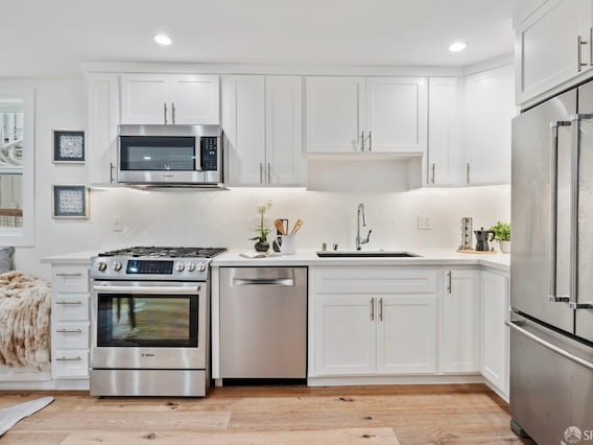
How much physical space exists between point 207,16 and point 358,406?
2594 mm

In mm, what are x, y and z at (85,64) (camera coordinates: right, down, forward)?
(-1621, -1214, 2726)

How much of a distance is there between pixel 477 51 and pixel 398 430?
2584 mm

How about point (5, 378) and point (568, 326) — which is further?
point (5, 378)

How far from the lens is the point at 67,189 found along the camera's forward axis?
10.1 feet

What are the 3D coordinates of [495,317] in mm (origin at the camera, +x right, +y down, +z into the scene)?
(1303, 618, 2288)

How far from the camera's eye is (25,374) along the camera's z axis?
2.48 meters

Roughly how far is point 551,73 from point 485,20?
68cm

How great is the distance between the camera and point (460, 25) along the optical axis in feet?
7.18

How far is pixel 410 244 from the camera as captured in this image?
10.2 feet

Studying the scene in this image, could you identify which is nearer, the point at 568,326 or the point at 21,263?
the point at 568,326

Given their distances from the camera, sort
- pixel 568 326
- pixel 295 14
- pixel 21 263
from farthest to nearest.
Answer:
pixel 21 263 > pixel 295 14 > pixel 568 326

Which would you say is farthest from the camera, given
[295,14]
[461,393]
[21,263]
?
[21,263]

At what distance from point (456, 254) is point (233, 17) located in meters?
2.27

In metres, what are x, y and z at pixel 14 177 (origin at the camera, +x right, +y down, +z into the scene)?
(-2.50, -0.40, 3.15)

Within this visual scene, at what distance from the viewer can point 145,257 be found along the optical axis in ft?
7.91

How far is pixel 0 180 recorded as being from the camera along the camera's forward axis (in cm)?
315

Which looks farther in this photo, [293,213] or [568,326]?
[293,213]

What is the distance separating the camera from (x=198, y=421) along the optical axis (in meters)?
2.13

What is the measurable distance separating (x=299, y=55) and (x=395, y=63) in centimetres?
76

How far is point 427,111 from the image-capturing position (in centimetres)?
278

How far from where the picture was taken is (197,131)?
104 inches

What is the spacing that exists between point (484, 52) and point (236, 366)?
286cm
